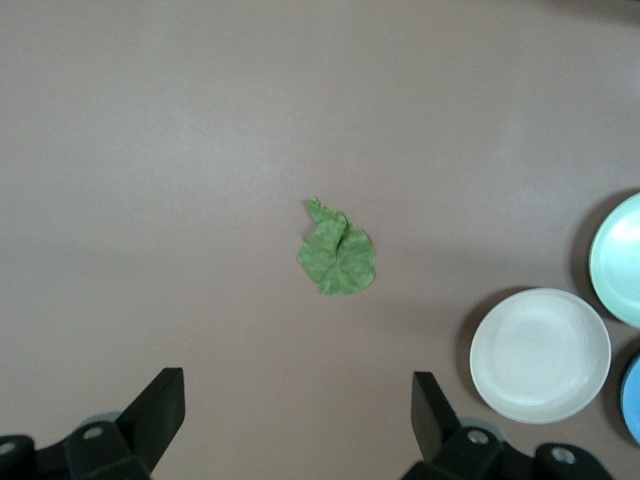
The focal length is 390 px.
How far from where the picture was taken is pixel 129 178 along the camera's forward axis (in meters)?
0.568

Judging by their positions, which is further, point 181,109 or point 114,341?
point 114,341

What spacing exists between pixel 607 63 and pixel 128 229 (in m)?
0.719

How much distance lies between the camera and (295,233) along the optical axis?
0.568 metres

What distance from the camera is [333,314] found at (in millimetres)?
579

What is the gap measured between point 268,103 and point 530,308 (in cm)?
47.9

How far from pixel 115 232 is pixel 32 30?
0.306 meters

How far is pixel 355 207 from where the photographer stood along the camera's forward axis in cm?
56.1

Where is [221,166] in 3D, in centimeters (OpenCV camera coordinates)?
(-14.7, -11.3, 56.1)

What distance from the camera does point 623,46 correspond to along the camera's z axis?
0.525 meters

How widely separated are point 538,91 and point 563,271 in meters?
0.259

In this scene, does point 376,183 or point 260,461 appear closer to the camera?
point 376,183

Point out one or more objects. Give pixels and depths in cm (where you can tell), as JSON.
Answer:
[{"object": "beige plate", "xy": [540, 354], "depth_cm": 56.6}, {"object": "blue plate", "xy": [632, 401]}, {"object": "mint plate", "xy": [620, 260], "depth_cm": 54.3}, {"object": "lettuce", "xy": [337, 260], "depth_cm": 56.5}]

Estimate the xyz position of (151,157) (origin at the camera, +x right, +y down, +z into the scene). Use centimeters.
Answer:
(-25.1, -12.7, 56.3)

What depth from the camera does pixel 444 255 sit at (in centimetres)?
56.4

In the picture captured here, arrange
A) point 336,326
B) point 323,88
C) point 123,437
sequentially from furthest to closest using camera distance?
point 336,326 > point 323,88 > point 123,437

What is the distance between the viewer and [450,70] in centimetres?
53.6

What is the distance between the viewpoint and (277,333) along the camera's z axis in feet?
1.920
